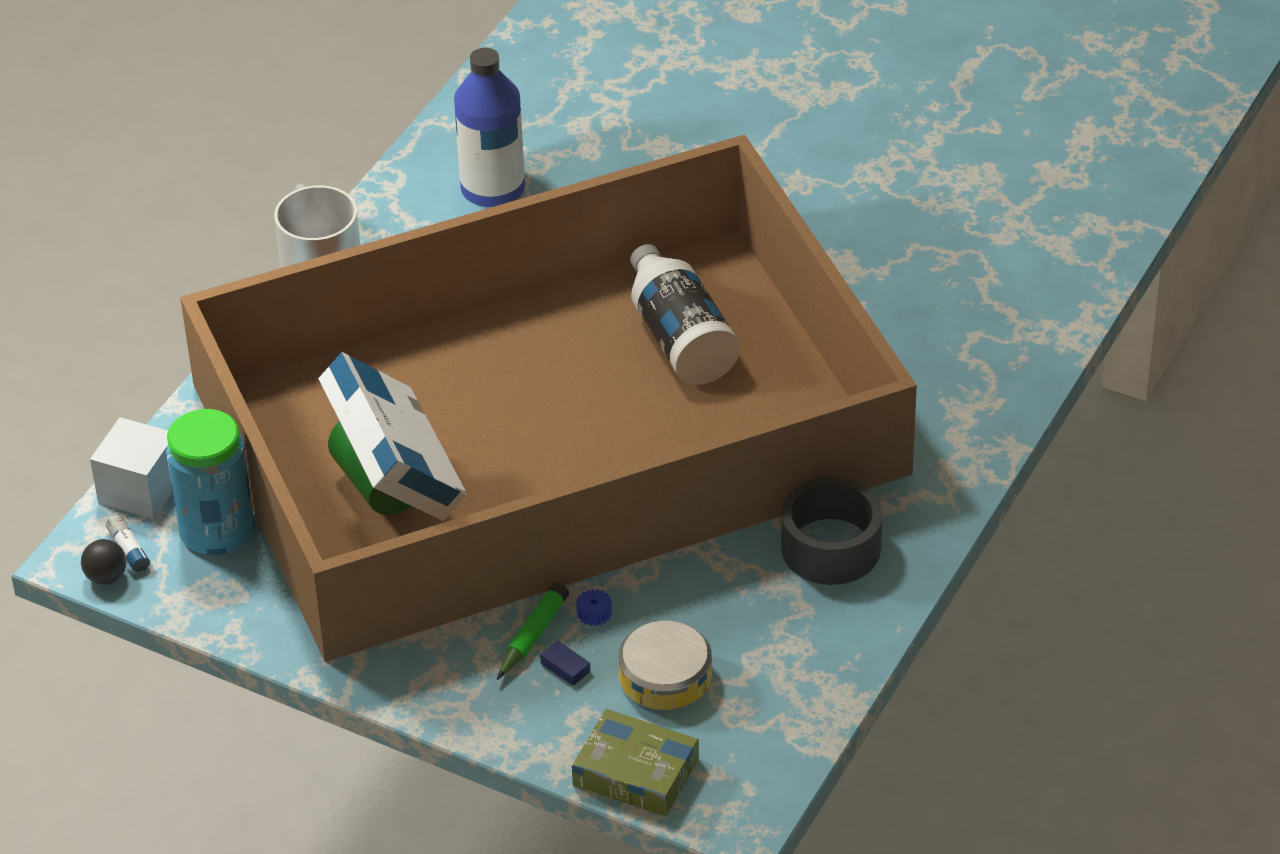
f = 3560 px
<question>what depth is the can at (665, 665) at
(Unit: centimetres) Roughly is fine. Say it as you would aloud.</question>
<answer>three hundred twenty-three centimetres</answer>
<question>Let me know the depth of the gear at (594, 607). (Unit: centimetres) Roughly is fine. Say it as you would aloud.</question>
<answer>three hundred thirty centimetres</answer>
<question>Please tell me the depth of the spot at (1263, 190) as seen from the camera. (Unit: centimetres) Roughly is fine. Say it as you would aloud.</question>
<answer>four hundred sixty-six centimetres</answer>
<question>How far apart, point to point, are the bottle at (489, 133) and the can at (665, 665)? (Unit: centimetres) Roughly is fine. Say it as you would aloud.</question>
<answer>seventy centimetres</answer>
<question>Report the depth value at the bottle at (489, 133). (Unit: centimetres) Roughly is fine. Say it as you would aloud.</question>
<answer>three hundred sixty-six centimetres</answer>
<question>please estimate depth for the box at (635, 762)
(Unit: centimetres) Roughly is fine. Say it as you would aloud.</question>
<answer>three hundred sixteen centimetres</answer>
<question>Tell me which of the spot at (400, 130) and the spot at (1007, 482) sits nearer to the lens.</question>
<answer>the spot at (1007, 482)</answer>
